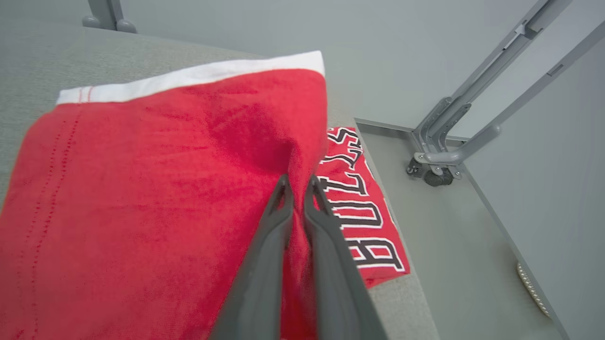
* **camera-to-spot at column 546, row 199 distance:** 61 cm
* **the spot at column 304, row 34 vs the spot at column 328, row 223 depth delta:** 52 cm
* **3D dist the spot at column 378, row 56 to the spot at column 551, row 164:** 56 cm
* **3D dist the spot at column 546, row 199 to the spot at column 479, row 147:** 25 cm
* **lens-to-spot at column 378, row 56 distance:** 66 cm
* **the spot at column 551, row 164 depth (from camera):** 60 cm
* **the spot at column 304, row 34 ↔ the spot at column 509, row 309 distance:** 99 cm
